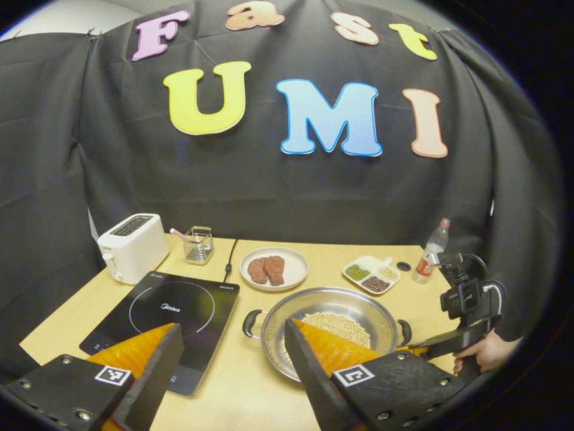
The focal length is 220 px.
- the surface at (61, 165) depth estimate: 57 cm
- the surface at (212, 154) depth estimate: 78 cm
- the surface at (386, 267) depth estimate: 69 cm
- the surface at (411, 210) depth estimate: 86 cm
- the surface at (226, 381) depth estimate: 30 cm
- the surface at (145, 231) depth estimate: 59 cm
